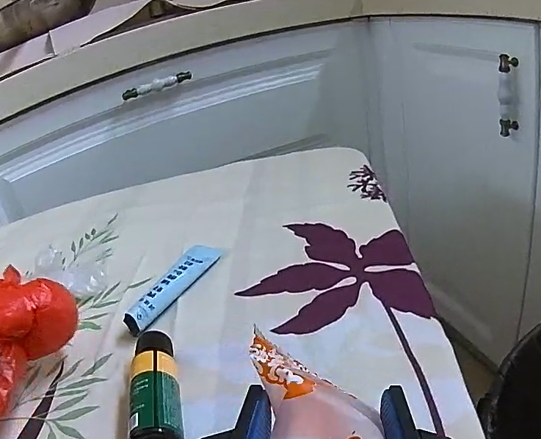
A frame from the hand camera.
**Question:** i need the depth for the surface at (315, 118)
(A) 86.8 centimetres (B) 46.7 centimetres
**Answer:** (A) 86.8 centimetres

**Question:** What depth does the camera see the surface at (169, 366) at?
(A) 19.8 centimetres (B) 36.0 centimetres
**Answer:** (A) 19.8 centimetres

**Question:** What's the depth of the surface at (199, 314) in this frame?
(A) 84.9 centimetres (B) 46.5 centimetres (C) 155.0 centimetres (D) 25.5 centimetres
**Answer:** (D) 25.5 centimetres

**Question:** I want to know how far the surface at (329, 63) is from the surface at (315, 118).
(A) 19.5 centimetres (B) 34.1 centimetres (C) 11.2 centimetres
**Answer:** (C) 11.2 centimetres

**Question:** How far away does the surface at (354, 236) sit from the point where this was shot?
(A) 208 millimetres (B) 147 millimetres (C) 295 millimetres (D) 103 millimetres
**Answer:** (C) 295 millimetres

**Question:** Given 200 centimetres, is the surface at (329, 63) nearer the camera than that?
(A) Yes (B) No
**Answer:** (A) Yes

